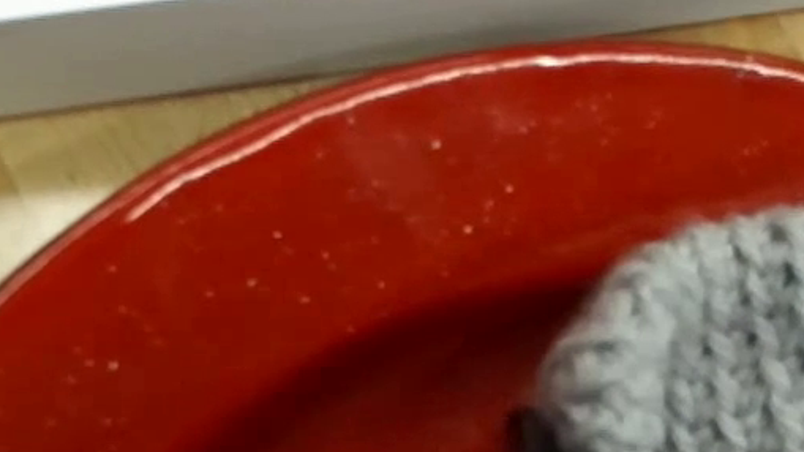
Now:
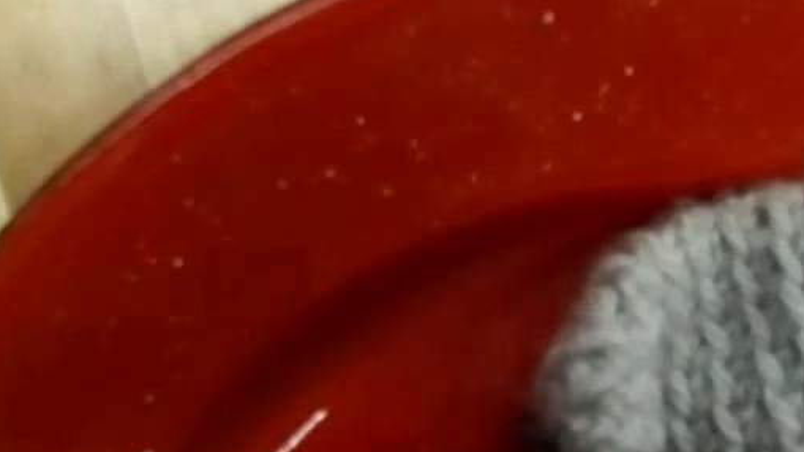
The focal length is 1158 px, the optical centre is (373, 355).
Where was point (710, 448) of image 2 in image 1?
moved
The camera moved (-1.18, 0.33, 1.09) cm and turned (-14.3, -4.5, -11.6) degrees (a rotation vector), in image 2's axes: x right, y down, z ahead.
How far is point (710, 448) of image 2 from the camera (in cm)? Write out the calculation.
Same point in image 1: it moved, so can't triangulate
Depth by eye ~ 15.9 cm
